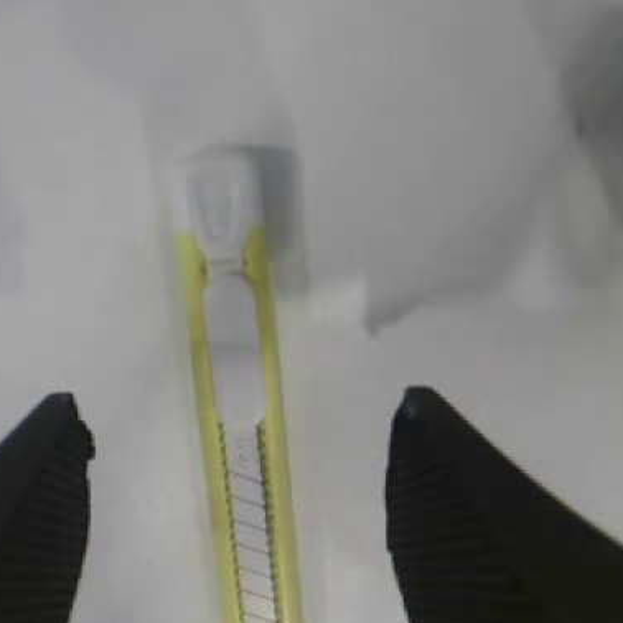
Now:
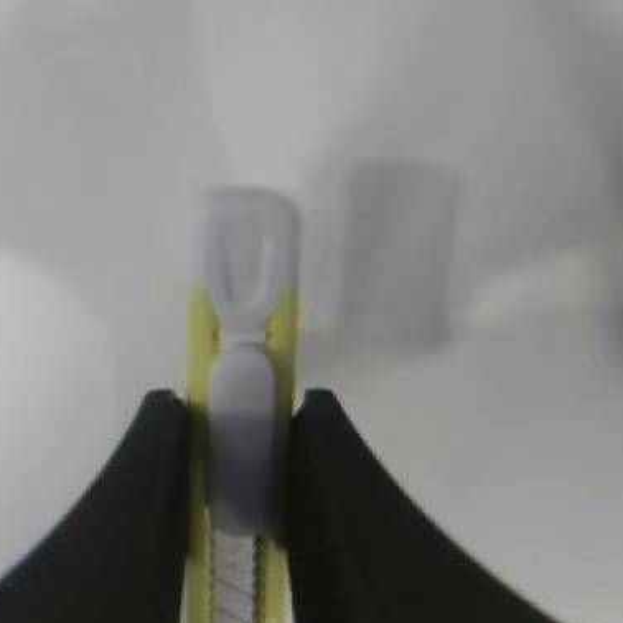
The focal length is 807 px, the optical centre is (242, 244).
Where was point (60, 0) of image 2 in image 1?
out of view
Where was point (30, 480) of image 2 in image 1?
out of view
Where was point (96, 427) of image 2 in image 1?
[24, 281]
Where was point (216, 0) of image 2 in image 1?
out of view
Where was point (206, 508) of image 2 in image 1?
moved
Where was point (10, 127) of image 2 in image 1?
out of view
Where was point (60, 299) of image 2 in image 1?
out of view
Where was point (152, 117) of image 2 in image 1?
out of view
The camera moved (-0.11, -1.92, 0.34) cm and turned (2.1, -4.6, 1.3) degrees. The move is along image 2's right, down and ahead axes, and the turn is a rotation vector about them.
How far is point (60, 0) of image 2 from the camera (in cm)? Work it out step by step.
Match in image 1: out of view, so can't triangulate
Depth by eye ≈ 12.4 cm
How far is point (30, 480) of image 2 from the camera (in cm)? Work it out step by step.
Match in image 1: out of view, so can't triangulate
Depth by eye ≈ 14.2 cm
